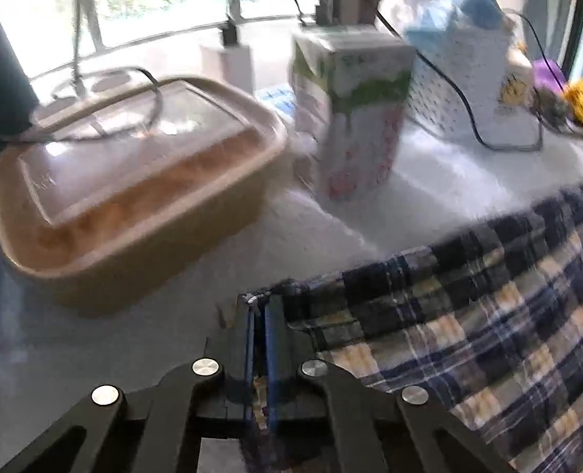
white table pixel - 444,191
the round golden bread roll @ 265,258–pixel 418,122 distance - No round golden bread roll in view
